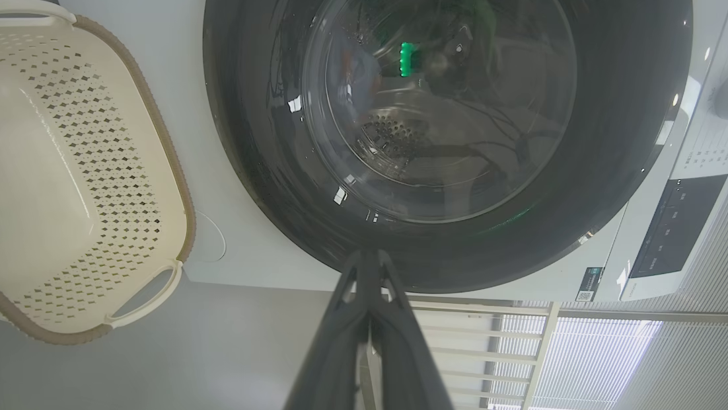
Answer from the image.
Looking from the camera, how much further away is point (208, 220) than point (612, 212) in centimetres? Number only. 16.9
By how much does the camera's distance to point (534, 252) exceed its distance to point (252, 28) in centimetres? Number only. 4.9
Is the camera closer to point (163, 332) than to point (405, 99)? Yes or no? No.
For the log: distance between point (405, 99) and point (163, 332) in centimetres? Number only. 54.1
